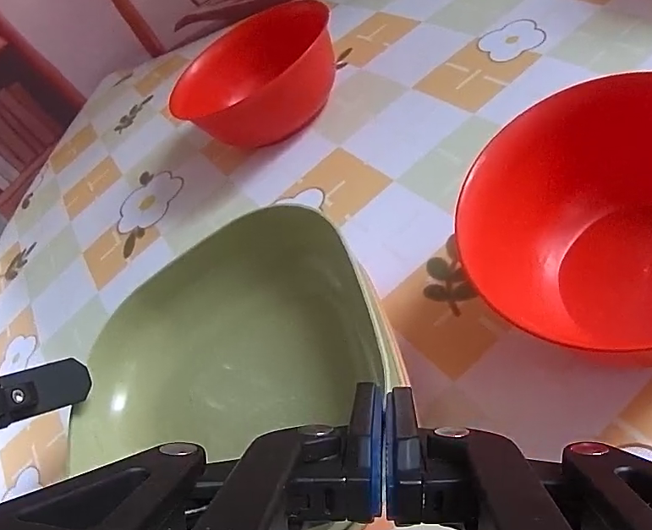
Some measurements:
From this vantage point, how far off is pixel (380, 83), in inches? 14.9
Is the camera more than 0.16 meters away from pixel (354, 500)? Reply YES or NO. NO
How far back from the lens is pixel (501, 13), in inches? 14.4
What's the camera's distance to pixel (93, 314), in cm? 37.5
